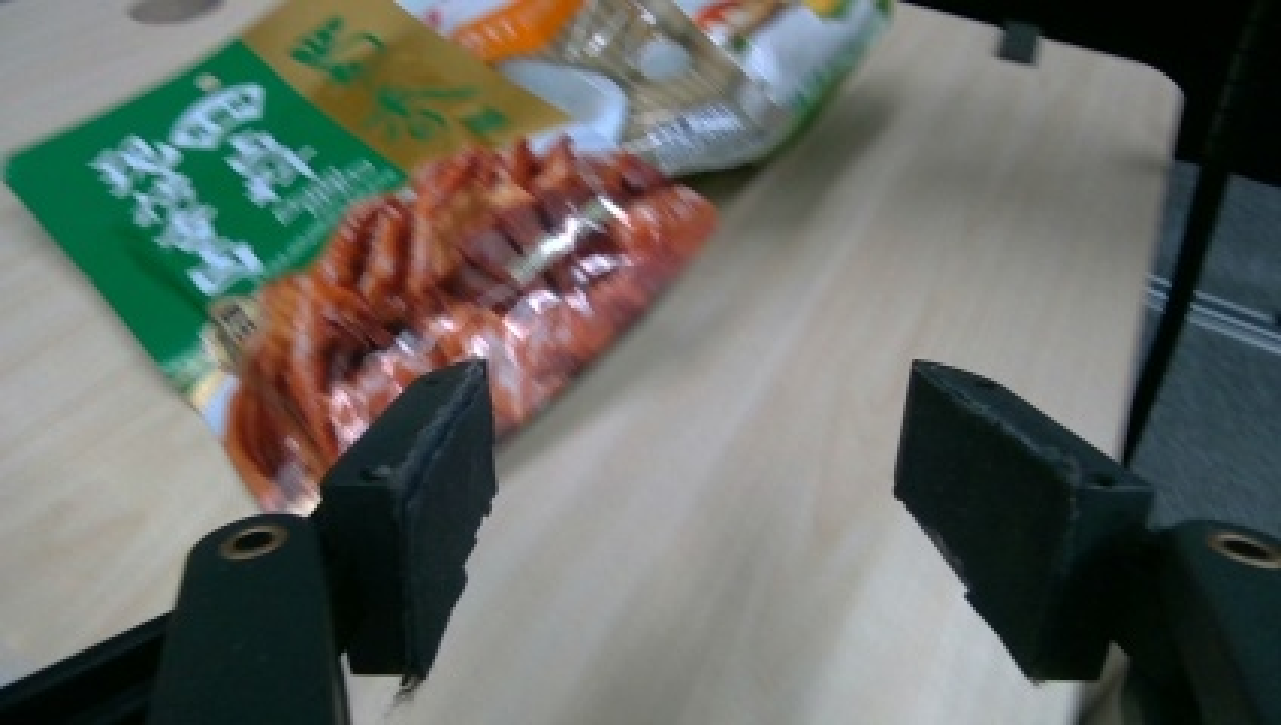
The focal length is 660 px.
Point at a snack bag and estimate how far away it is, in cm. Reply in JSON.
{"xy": [348, 225], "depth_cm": 22.5}
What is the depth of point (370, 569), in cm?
7.0
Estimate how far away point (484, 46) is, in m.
0.288
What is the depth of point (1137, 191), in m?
0.289
